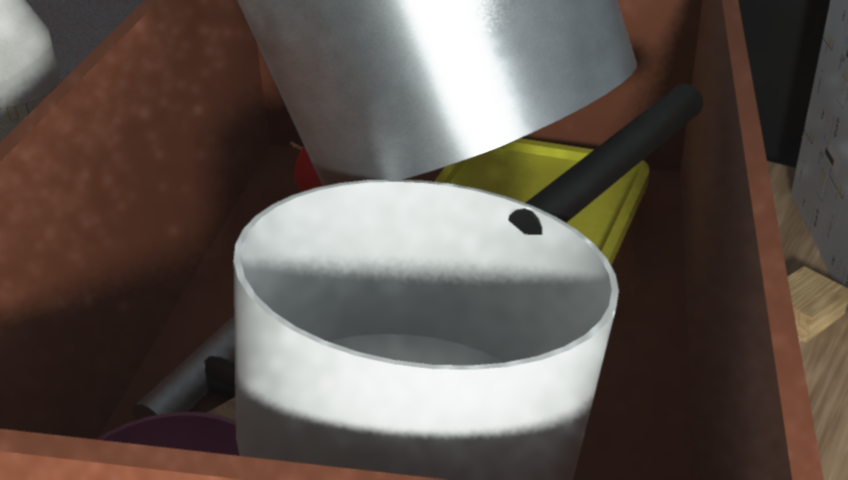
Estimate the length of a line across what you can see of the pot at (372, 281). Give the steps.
Physical size: about 16.7 cm
Endpoints: (234, 281), (616, 281)
Size in the image = 616 - 234 = 382 px
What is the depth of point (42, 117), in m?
0.58
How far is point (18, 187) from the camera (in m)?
0.56
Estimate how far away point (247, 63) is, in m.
0.91
